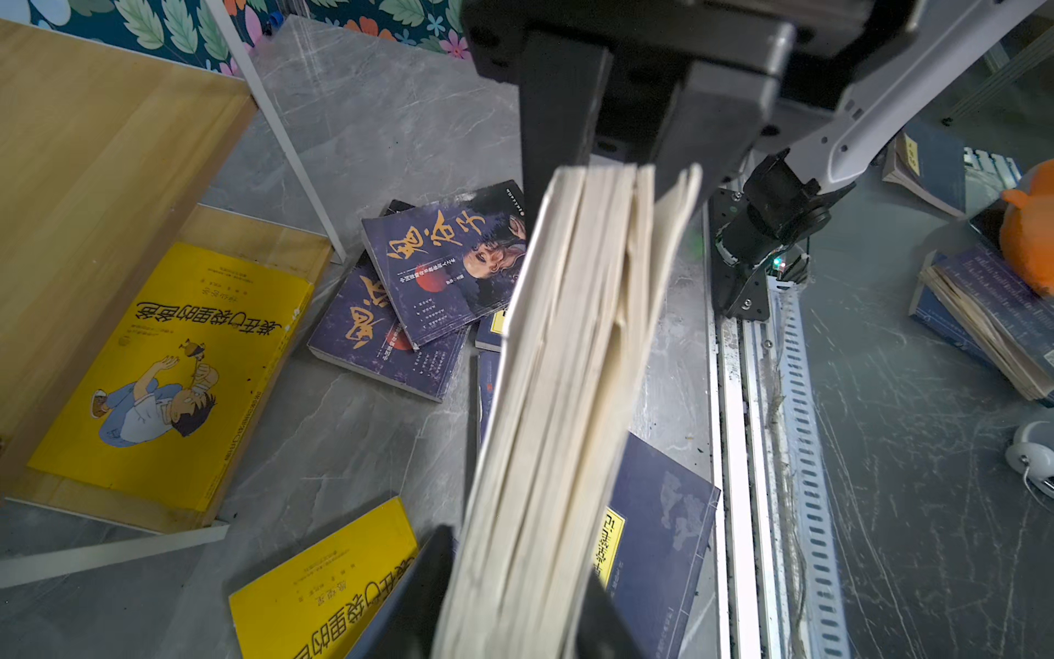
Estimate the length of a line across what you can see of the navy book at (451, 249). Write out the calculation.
Actual size ≈ 15.0 cm
Endpoints: (439, 201), (471, 322)
Size in pixels = sqrt((471 - 439)^2 + (322 - 201)^2) = 125 px
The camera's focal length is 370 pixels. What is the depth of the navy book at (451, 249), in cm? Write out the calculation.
Depth = focal length * actual size / size in pixels = 370 * 15.0 / 125 = 44.4 cm
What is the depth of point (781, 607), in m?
0.358
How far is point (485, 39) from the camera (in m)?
0.095
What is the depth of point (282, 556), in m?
0.332
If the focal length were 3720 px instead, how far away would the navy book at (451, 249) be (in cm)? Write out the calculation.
Depth = focal length * actual size / size in pixels = 3720 * 15.0 / 125 = 446.4 cm
